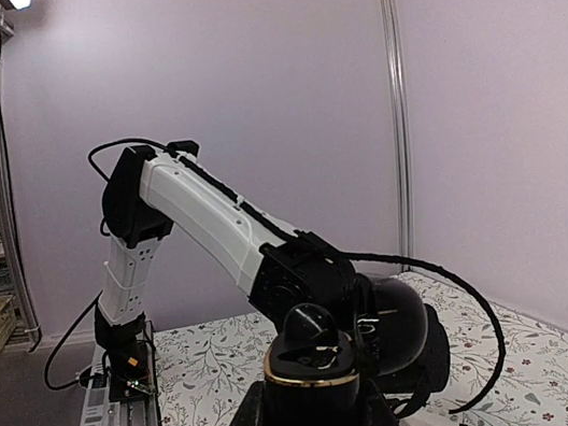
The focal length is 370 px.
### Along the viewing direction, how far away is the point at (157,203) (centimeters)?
That's 36.4 centimeters.

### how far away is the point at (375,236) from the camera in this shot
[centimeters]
I'd say 101.4 centimeters.

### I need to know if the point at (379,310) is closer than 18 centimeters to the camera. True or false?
false

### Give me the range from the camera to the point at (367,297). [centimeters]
The depth is 27.6 centimeters.

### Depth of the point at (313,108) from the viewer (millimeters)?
I'd estimate 893 millimeters.

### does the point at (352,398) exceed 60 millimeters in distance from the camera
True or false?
true

